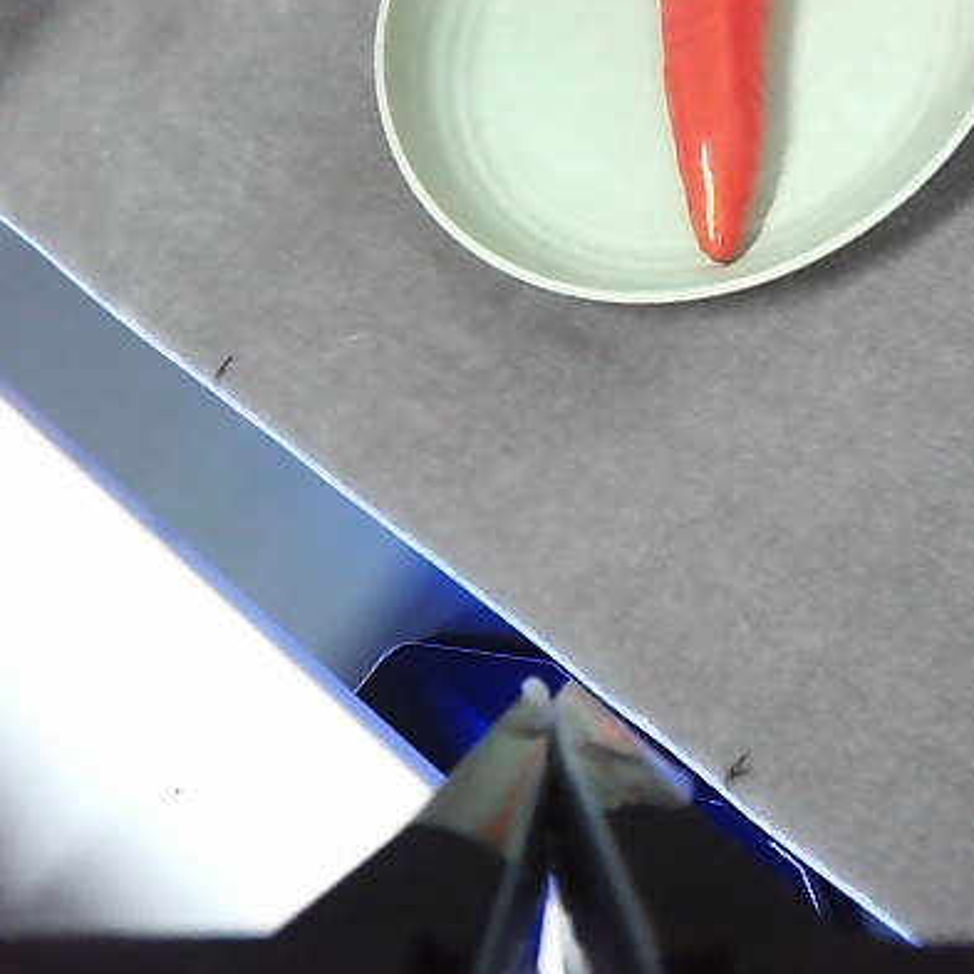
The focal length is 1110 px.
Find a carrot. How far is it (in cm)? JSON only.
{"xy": [712, 65], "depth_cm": 32.5}
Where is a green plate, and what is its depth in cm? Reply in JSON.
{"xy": [539, 112], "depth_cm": 37.2}
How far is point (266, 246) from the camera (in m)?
0.391
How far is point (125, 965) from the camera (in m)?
0.056
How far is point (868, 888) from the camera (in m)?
0.291
